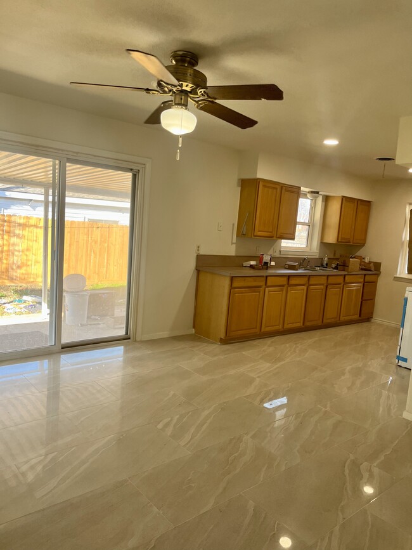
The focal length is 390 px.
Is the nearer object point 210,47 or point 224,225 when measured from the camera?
point 210,47

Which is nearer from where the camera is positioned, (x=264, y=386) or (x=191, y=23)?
(x=191, y=23)

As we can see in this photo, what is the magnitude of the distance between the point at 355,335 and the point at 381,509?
390 centimetres

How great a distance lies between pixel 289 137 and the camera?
422 centimetres

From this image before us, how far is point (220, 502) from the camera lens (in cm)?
205

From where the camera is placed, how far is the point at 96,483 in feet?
6.93

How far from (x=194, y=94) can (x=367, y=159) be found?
347 cm

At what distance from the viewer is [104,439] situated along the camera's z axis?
2539mm

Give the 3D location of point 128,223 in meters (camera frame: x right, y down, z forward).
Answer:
(-0.89, -0.59, 4.55)

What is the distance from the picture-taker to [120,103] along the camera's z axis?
3498 mm

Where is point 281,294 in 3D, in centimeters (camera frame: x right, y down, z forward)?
(101, 26, 528)

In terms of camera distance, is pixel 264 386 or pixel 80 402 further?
pixel 264 386

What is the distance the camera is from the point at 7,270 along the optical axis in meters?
3.75

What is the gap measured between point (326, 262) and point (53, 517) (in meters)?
5.72

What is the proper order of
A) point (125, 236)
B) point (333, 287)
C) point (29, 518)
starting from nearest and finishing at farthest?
point (29, 518) → point (125, 236) → point (333, 287)

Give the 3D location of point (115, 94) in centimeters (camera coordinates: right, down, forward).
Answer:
(-75, -150, 325)

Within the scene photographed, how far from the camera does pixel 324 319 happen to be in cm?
599

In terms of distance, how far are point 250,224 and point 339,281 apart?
1848 mm

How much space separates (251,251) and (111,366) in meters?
2.74

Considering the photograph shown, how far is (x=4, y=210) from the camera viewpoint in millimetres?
3658

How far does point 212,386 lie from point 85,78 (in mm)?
2714

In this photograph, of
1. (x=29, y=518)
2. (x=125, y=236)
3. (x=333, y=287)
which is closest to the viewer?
(x=29, y=518)

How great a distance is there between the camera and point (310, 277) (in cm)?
562
